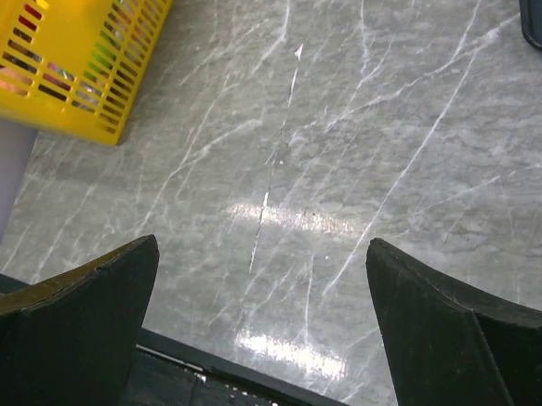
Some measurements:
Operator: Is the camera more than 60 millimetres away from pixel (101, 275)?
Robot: yep
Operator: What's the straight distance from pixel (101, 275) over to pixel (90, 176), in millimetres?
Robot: approx. 566 millimetres
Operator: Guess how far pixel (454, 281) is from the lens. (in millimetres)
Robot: approx. 97 millimetres
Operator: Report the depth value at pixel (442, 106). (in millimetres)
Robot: approx. 413 millimetres
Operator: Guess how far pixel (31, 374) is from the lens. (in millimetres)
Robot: approx. 74 millimetres
